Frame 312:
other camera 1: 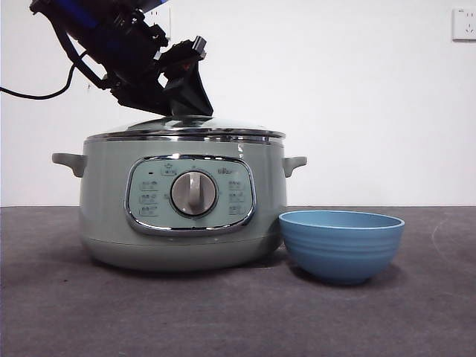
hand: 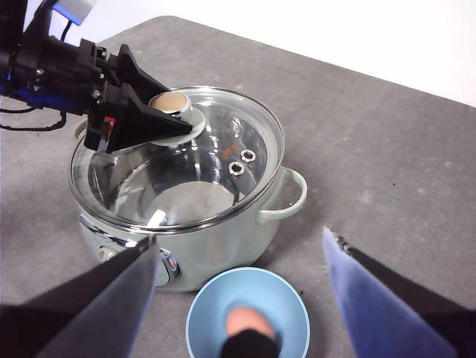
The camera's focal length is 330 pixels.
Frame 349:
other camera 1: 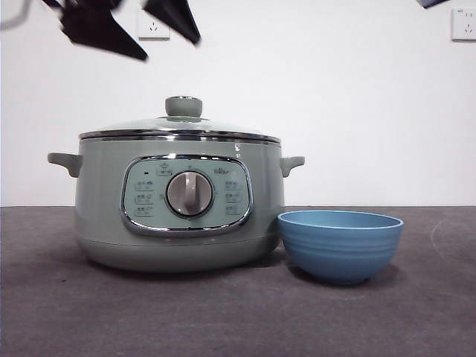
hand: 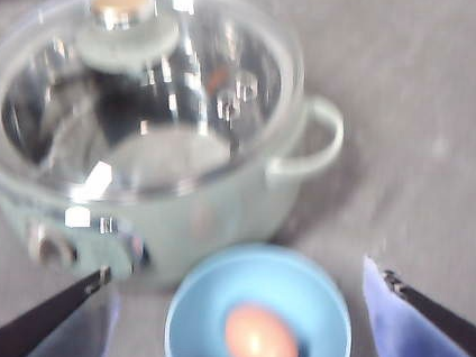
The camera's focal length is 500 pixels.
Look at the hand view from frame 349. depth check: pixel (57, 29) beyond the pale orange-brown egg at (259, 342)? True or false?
true

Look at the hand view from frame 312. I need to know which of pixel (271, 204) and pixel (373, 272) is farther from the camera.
Between pixel (271, 204) and pixel (373, 272), the object deeper in the scene is pixel (271, 204).

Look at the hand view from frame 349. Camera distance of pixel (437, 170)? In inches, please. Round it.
In camera coordinates, pixel (437, 170) has a depth of 19 inches.

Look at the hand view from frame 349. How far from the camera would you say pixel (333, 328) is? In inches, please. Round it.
The distance between the lens and pixel (333, 328) is 14 inches.

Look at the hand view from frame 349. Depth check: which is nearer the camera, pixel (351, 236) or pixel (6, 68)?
Of pixel (6, 68) and pixel (351, 236), the one nearer the lens is pixel (6, 68).

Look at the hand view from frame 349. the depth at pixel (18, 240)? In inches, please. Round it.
The camera depth at pixel (18, 240) is 17 inches.

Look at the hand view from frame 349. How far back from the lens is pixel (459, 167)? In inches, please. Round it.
Along the camera's viewing axis, pixel (459, 167) is 19 inches out.

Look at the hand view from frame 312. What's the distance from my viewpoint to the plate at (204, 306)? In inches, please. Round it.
The estimated depth of the plate at (204, 306) from the camera is 14 inches.

